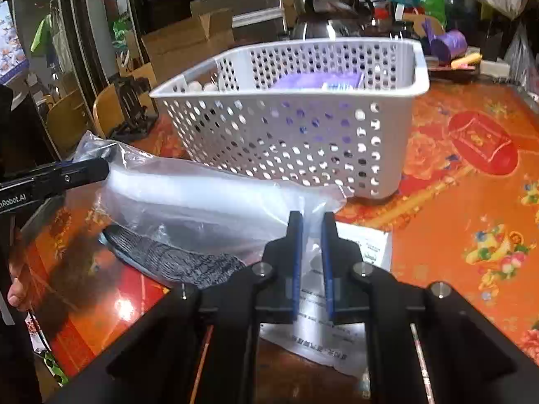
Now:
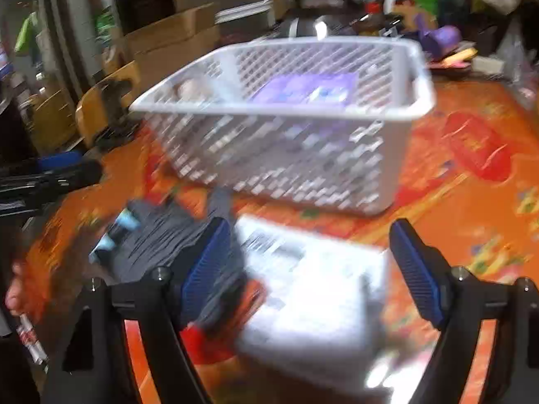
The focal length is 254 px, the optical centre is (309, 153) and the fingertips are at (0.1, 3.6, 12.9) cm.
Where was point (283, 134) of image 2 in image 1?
[291, 118]
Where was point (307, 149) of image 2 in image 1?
[313, 132]
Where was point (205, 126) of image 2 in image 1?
[216, 114]
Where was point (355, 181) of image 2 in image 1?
[359, 164]
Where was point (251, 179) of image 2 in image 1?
[263, 163]
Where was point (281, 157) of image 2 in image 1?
[290, 141]
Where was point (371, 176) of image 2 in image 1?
[374, 159]
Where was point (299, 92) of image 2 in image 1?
[310, 86]
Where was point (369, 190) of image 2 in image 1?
[373, 174]
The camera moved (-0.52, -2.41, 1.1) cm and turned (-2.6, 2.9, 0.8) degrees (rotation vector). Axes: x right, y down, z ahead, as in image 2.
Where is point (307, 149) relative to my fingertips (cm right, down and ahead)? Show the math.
Match in image 1: (313, 132)
Lens distortion: small
With the camera's turn undone = (313, 132) rotated by (2.6, -2.9, -0.8) degrees = (300, 120)
Parallax in y = 120 - 149 = -29 px
Pixels from centre = 120 - 153 = -33 px
Depth = (focal length × move down - pixels from centre × move ahead) / parallax = (254 × (-2.41) - (-33) × 1.1) / (-29) = (-612.14 - (-36.3)) / (-29) = -575.84 / (-29) = 19.9 cm
Right of the camera = (x - centre x) × depth / focal length = (307 - 309) × 19.9 / 254 = -0.2 cm
Down from the camera = (y - centre y) × depth / focal length = (149 - 153) × 19.9 / 254 = -0.3 cm
Offset = (right, down, depth) - fingertips = (-0.2, -0.3, 19.9) - (0.1, 3.6, 12.9) = (-0.3, -3.9, 7.0) cm
Between the fingers? no
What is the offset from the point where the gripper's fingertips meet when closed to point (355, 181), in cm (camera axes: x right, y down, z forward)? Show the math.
Match in image 1: (359, 164)
Lens distortion: small
With the camera's turn undone = (359, 164) rotated by (2.6, -2.9, -0.8) degrees = (346, 152)
Parallax in y = 152 - 181 = -29 px
Pixels from centre = 152 - 153 = -1 px
Depth = (focal length × move down - pixels from centre × move ahead) / parallax = (254 × (-2.41) - (-1) × 1.1) / (-29) = (-612.14 - (-1.1)) / (-29) = -611.04 / (-29) = 21.1 cm
Right of the camera = (x - centre x) × depth / focal length = (355 - 309) × 21.1 / 254 = 3.8 cm
Down from the camera = (y - centre y) × depth / focal length = (181 - 153) × 21.1 / 254 = 2.3 cm
Offset = (right, down, depth) - fingertips = (3.8, 2.3, 21.1) - (0.1, 3.6, 12.9) = (3.7, -1.3, 8.2) cm
Between the fingers? no
